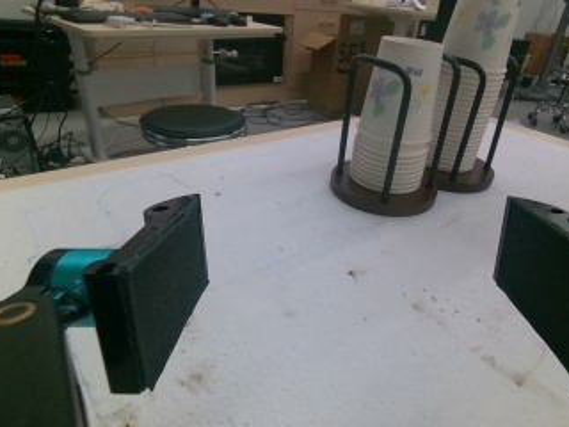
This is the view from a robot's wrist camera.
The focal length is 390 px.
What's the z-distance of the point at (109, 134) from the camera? Roughly 217.7 cm from the viewpoint.
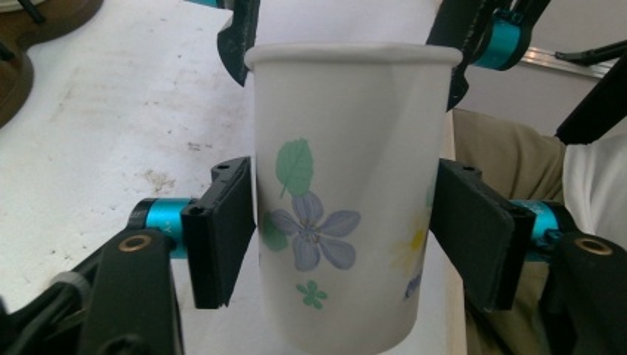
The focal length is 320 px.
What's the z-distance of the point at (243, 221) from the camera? Roughly 8.8 cm from the viewpoint.
